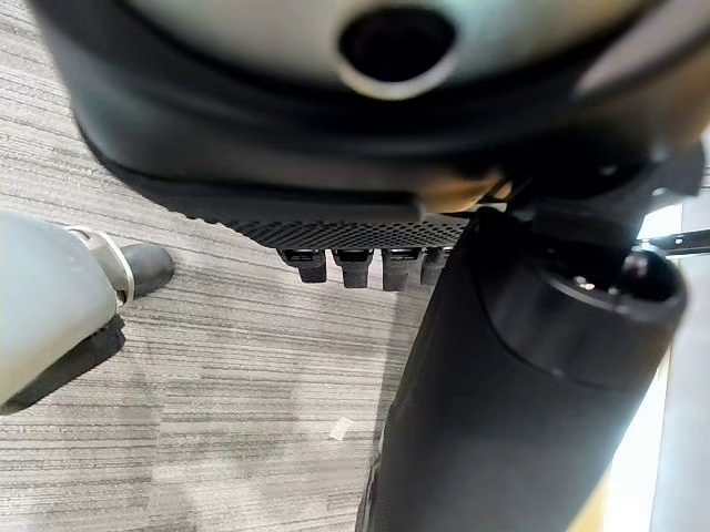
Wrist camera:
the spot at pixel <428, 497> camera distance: 0.08 metres
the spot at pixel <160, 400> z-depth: 0.47 metres
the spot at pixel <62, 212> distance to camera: 0.42 metres
